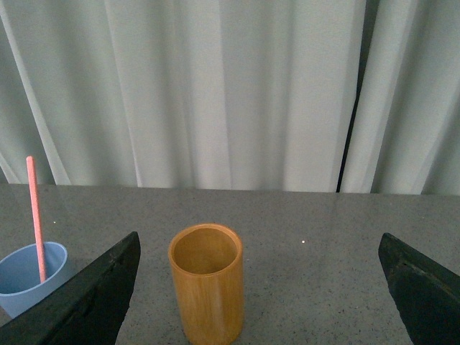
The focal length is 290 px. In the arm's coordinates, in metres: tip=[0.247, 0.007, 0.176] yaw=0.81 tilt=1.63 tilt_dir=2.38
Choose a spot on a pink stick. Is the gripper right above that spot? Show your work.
Pink stick: at (34, 218)
Spot straight below the gripper: below the image
Offset right in the image ≈ -0.252 m
Offset up in the image ≈ 0.205 m
Image right, in the arm's axes = (cos(yaw), sin(yaw)) = (cos(0.81), sin(0.81)) = (0.689, 0.724)
Image up, in the arm's axes = (-sin(yaw), cos(yaw)) = (-0.724, 0.689)
Move = offset right × image right + offset up × image up = -0.252 × (0.689, 0.724) + 0.205 × (-0.724, 0.689) = (-0.322, -0.041) m
Goal = tip + move = (0.247, 0.007) + (-0.322, -0.041) = (-0.075, -0.034) m
Distance to move = √((-0.322)² + (-0.041)²) = 0.325 m
Lined up (within 0.02 m)? 0.325 ≥ 0.02, so no
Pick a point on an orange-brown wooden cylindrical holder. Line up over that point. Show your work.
Orange-brown wooden cylindrical holder: at (207, 284)
Spot straight below the gripper: below the image
Offset right in the image ≈ -0.036 m
Offset up in the image ≈ 0.123 m
Image right, in the arm's axes = (cos(yaw), sin(yaw)) = (cos(0.81), sin(0.81)) = (0.689, 0.724)
Image up, in the arm's axes = (-sin(yaw), cos(yaw)) = (-0.724, 0.689)
Move = offset right × image right + offset up × image up = -0.036 × (0.689, 0.724) + 0.123 × (-0.724, 0.689) = (-0.114, 0.059) m
Goal = tip + move = (0.247, 0.007) + (-0.114, 0.059) = (0.133, 0.066) m
Distance to move = √((-0.114)² + 0.059²) = 0.128 m
Lined up already (within 0.02 m)? 0.128 ≥ 0.02, so no
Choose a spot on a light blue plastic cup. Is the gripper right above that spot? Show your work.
Light blue plastic cup: at (29, 277)
Spot straight below the gripper: below the image
Offset right in the image ≈ -0.274 m
Offset up in the image ≈ 0.185 m
Image right, in the arm's axes = (cos(yaw), sin(yaw)) = (cos(0.81), sin(0.81)) = (0.689, 0.724)
Image up, in the arm's axes = (-sin(yaw), cos(yaw)) = (-0.724, 0.689)
Move = offset right × image right + offset up × image up = -0.274 × (0.689, 0.724) + 0.185 × (-0.724, 0.689) = (-0.323, -0.071) m
Goal = tip + move = (0.247, 0.007) + (-0.323, -0.071) = (-0.076, -0.064) m
Distance to move = √((-0.323)² + (-0.071)²) = 0.331 m
Lined up (within 0.02 m)? 0.331 ≥ 0.02, so no
